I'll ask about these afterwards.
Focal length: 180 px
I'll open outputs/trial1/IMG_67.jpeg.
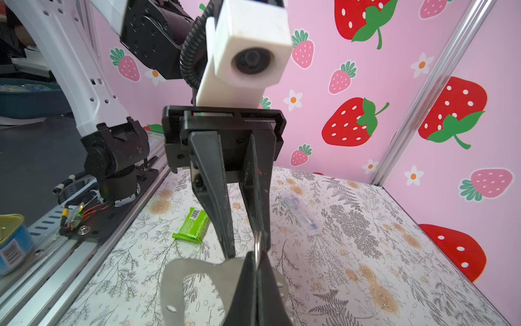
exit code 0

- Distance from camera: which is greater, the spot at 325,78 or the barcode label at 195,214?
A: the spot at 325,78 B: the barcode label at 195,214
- A
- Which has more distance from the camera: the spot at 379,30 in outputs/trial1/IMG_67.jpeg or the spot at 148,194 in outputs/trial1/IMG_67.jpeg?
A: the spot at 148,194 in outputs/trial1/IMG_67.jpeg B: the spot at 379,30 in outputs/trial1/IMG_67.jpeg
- B
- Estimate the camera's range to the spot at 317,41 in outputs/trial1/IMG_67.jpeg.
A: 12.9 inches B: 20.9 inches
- B
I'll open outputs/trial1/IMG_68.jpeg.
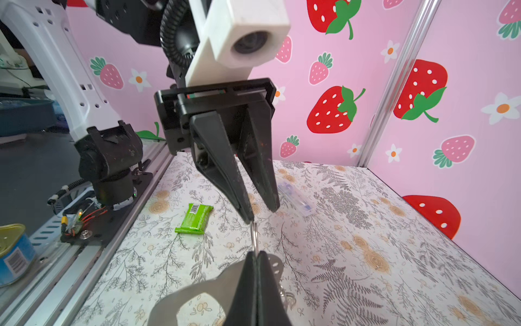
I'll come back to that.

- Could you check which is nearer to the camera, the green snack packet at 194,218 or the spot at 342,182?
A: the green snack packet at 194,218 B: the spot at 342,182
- A
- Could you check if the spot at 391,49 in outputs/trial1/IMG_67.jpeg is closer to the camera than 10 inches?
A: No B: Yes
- A
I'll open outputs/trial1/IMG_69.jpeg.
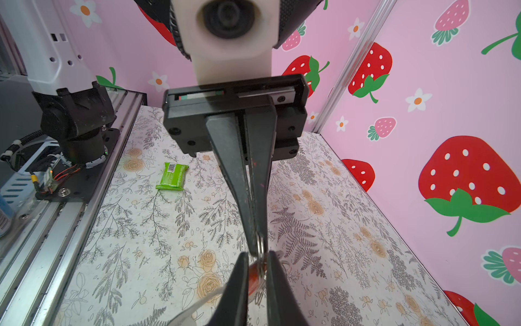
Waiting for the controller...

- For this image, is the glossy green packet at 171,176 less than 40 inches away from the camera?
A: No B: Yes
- B
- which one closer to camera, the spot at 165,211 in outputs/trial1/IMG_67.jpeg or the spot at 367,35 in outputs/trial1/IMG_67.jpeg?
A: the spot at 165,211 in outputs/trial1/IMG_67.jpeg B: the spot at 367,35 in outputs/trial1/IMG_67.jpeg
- A
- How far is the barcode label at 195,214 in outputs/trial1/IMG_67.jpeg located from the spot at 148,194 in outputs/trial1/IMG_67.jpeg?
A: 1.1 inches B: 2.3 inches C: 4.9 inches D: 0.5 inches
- C
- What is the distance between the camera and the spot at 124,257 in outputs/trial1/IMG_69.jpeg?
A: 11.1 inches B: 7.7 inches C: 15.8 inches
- A
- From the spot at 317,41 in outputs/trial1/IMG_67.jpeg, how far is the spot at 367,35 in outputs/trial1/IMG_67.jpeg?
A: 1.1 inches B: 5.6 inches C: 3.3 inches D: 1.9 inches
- B
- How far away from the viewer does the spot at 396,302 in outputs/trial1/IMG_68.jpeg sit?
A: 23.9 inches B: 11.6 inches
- B
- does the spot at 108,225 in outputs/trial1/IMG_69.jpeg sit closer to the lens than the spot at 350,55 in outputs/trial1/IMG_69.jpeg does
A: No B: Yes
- B
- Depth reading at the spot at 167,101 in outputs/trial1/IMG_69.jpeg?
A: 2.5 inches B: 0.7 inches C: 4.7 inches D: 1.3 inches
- C
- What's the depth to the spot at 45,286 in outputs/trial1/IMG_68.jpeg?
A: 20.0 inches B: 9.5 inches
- B
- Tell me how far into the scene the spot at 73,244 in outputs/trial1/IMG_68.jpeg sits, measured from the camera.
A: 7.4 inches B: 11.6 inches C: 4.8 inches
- B
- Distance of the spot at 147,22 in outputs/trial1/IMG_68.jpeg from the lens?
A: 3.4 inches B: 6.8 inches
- B
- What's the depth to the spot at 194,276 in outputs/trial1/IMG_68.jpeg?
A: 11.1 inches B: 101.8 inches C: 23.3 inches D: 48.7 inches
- A
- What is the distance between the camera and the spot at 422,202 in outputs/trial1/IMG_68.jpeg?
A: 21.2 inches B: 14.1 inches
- A
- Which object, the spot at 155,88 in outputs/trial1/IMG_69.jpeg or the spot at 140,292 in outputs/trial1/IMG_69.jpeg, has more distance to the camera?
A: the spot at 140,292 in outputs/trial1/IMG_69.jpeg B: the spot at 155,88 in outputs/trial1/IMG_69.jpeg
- B
